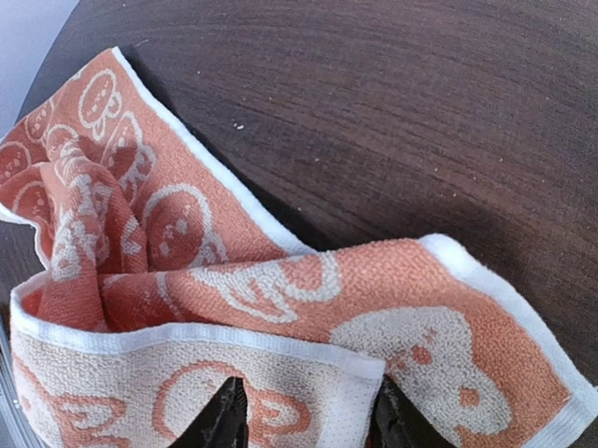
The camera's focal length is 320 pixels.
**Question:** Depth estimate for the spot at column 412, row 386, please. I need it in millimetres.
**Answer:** It's roughly 84 millimetres from the lens.

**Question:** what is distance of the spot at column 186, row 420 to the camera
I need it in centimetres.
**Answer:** I'd estimate 10.0 centimetres.

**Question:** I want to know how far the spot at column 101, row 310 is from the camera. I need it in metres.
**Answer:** Somewhere near 0.111 metres.

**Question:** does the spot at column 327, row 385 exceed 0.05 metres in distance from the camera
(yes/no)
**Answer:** yes

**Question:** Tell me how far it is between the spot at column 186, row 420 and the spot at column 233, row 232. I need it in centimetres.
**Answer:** 7.8 centimetres

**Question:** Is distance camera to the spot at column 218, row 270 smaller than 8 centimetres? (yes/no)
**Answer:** no

